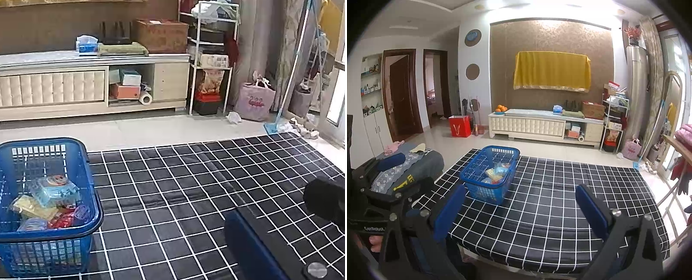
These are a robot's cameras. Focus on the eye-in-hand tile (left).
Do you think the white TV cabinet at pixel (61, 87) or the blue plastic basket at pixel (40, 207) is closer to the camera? blue plastic basket
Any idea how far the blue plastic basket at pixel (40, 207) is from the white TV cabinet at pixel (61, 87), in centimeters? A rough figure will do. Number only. 136
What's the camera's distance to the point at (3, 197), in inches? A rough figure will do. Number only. 18
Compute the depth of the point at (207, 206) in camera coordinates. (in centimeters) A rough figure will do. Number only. 62
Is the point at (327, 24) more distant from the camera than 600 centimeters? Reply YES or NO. NO
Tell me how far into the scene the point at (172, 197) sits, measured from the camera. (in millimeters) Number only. 630
